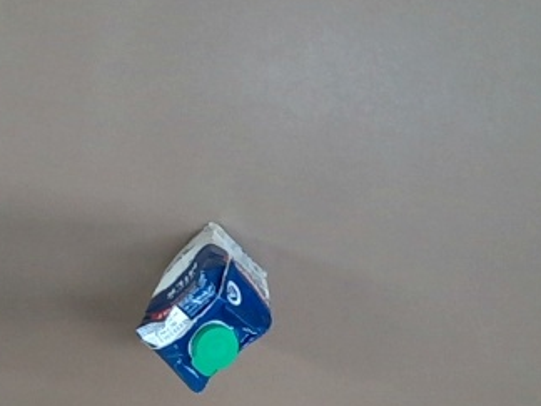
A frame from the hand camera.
**Question:** For this image, determine the depth of the spot at (x=187, y=76). Measure in cm.
**Answer:** 60.7 centimeters

**Question:** How far away does the spot at (x=147, y=236) sit from the point where this was shot in cm?
**Answer:** 61.8 centimeters

**Question:** Less than 100 centimeters between the lens and the spot at (x=44, y=101)? (Y/N)
**Answer:** Y

**Question:** Tell me the distance between the camera and the spot at (x=84, y=224). Measure in cm.
**Answer:** 61.2 centimeters

**Question:** Let me know whether the spot at (x=104, y=164) is farther from the camera than 30 centimeters. (Y/N)
**Answer:** Y

**Question:** Tell me if the spot at (x=147, y=375) is beyond 100 centimeters from the camera. (Y/N)
**Answer:** N

**Question:** What's the distance to the spot at (x=369, y=129) from the camera position in cm?
**Answer:** 62.4 centimeters

